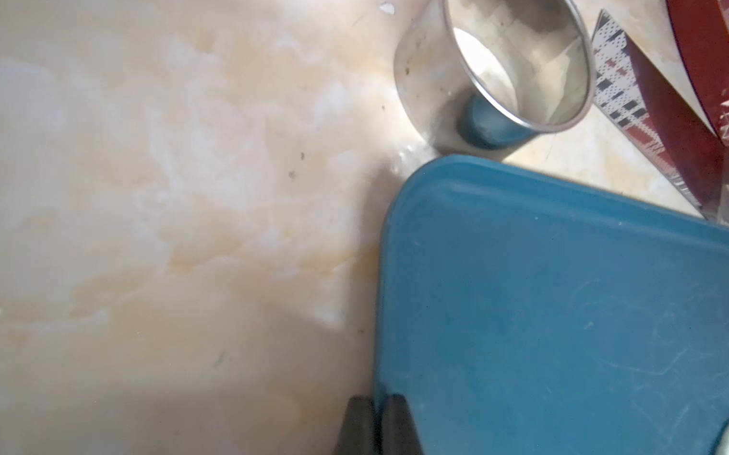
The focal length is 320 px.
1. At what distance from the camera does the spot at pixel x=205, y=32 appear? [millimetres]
109 mm
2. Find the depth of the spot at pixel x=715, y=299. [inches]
6.6 in
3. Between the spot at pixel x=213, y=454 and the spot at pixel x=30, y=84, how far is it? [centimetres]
10.4 cm
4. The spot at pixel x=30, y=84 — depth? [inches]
3.5 in
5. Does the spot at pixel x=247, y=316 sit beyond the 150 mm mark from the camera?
no
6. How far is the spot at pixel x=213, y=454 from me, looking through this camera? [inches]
3.4 in
